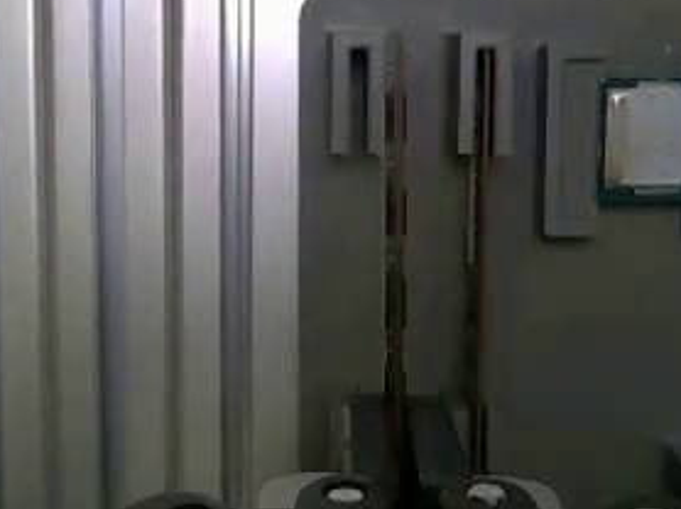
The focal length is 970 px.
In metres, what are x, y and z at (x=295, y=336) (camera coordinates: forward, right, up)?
(0.310, -0.014, -0.026)

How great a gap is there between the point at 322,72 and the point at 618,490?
0.163 m

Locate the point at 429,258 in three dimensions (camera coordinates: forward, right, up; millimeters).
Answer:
(298, 27, -1)

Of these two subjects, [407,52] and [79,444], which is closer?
[407,52]

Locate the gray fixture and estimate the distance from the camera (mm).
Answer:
[616,351], 308 mm

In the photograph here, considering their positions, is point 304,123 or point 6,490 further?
point 6,490

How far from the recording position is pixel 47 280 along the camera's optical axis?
1.001ft

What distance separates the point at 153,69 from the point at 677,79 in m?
0.158

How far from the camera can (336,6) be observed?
285 mm

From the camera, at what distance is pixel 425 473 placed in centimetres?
13.4

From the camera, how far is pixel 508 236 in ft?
0.981

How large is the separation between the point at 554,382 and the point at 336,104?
0.112m

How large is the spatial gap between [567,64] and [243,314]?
12.6cm

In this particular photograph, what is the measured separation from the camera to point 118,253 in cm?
30.4

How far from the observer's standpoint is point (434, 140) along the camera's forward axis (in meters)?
0.291

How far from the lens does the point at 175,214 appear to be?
0.304 m

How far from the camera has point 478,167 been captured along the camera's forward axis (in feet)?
0.954

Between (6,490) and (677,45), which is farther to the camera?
(6,490)
